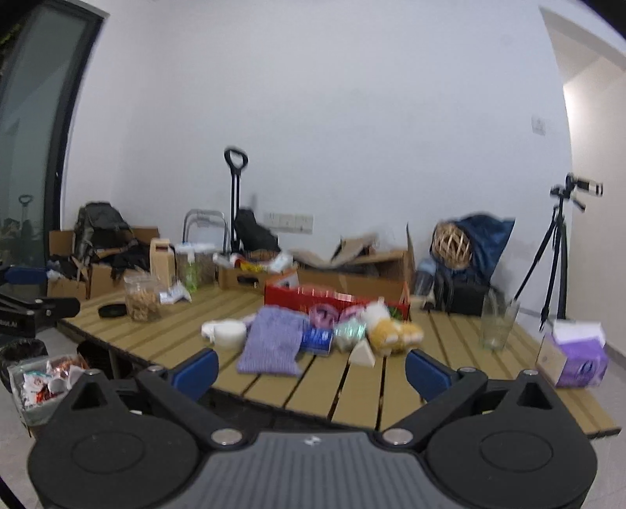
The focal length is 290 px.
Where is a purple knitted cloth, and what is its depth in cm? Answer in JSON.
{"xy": [273, 340], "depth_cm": 43.7}
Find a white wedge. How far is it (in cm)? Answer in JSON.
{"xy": [361, 354], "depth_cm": 45.9}
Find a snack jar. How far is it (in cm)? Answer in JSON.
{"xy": [142, 295], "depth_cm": 53.4}
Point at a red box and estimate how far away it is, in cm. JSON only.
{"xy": [313, 294], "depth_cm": 61.4}
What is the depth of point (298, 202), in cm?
138.5
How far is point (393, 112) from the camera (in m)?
1.188
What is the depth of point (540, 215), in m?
1.093
